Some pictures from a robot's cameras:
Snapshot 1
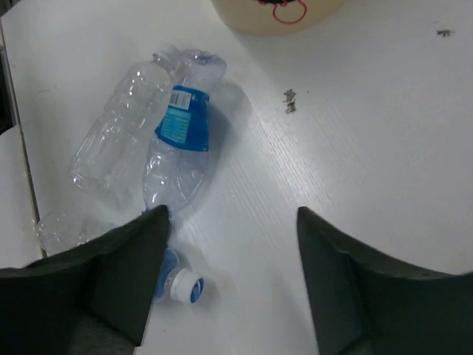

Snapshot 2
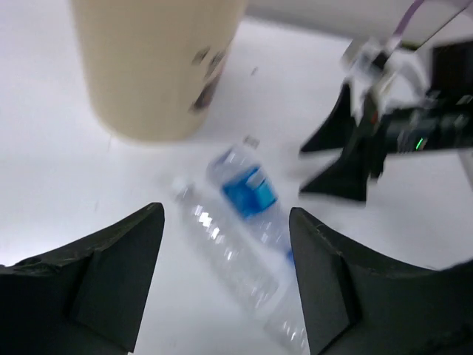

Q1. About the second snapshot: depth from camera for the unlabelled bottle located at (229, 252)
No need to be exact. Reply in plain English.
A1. That's 44 cm.

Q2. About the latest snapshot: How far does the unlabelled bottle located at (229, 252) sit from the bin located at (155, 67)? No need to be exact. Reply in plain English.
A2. Best guess: 28 cm.

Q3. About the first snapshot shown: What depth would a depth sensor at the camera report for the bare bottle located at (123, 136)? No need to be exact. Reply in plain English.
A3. That's 38 cm.

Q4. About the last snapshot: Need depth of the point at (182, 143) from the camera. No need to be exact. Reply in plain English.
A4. Around 49 cm.

